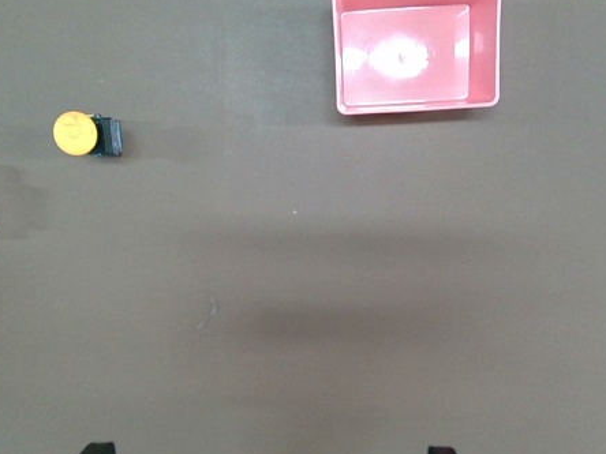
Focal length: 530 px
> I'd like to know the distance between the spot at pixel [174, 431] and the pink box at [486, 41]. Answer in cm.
54.0 cm
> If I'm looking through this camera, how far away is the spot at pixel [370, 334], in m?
0.589 m
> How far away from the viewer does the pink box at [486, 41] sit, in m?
0.491 m
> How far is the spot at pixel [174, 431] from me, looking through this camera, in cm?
61.7 cm
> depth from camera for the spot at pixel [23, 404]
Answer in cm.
61.8 cm
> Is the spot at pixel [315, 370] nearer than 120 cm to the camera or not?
Yes
